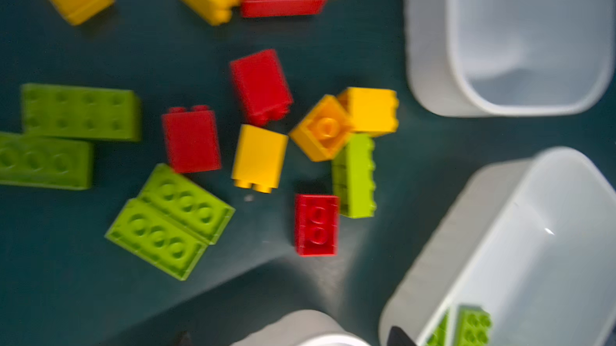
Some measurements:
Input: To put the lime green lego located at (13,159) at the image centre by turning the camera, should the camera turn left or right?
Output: left
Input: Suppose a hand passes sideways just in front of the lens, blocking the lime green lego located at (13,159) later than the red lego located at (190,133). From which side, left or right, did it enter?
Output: right
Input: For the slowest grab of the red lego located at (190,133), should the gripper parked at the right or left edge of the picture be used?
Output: right
